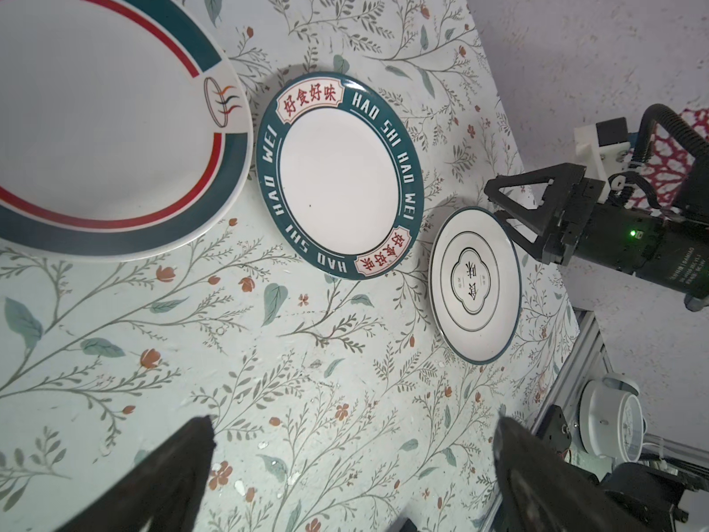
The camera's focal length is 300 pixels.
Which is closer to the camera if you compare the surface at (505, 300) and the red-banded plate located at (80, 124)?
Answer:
red-banded plate located at (80, 124)
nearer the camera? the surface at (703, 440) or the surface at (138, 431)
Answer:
surface at (138, 431)
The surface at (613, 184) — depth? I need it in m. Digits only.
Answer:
0.317
